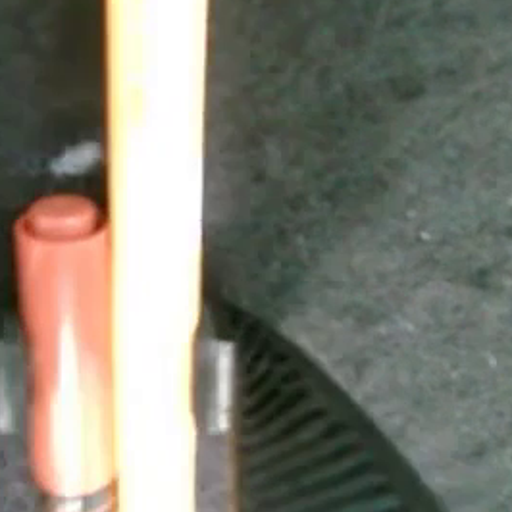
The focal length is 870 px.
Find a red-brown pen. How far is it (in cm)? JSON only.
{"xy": [60, 231], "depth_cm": 11.5}
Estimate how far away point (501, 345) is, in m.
0.128
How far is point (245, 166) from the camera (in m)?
0.115
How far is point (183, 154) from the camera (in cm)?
10.9
